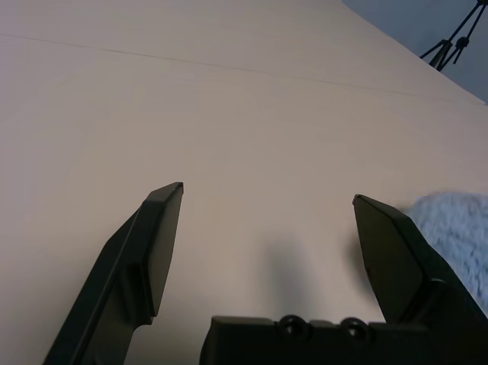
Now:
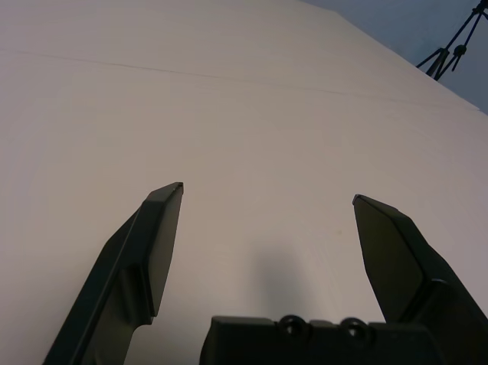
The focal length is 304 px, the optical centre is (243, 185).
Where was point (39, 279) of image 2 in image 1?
[37, 276]
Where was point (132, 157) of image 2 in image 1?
[132, 149]
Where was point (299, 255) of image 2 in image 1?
[301, 251]
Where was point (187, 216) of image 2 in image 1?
[188, 211]
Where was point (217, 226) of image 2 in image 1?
[219, 221]
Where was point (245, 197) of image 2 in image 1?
[247, 192]
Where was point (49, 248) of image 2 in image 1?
[47, 243]
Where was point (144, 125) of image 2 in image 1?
[144, 117]
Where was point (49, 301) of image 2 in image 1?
[47, 299]
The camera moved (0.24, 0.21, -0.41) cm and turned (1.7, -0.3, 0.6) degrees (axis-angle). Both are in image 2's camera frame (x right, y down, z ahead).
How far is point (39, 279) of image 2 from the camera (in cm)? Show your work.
Match in image 1: (37, 276)
Lens distortion: small
Corrected for the turn = (37, 276) rotated by (-1.7, 0.3, -0.6) degrees = (38, 288)
Disparity in y = 288 − 279 = 9 px, too small to triangulate
Estimated depth ≈ 13.3 cm
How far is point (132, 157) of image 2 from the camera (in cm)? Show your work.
Match in image 1: (132, 149)
Lens distortion: small
Corrected for the turn = (132, 149) rotated by (-1.7, 0.3, -0.6) degrees = (134, 159)
Disparity in x = 134 − 132 = 2 px, too small to triangulate
Estimated depth ≈ 20.4 cm
